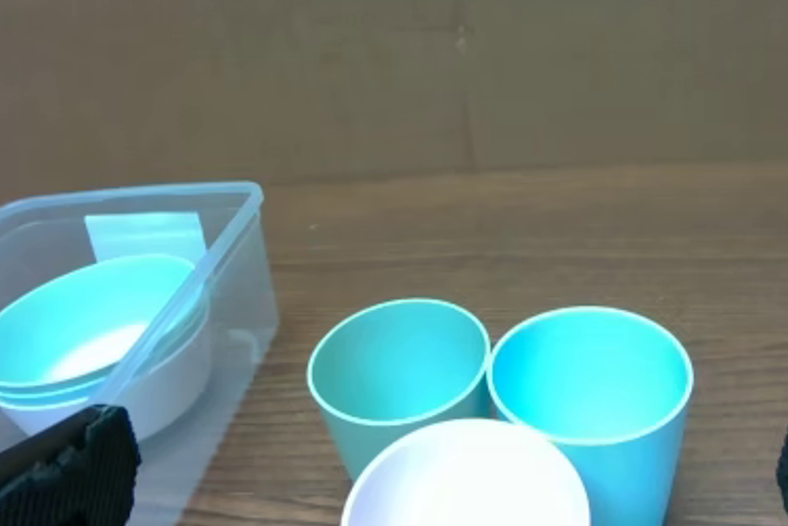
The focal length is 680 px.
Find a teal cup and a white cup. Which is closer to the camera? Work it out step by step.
Teal cup: pixel (592, 367), depth ≈ 29.5 cm
White cup: pixel (466, 501), depth ≈ 22.3 cm
Comparison: 22.3 < 29.5
Closer to the camera: white cup
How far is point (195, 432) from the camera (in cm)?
33.9
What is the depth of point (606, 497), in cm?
24.0
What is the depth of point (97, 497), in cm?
8.6
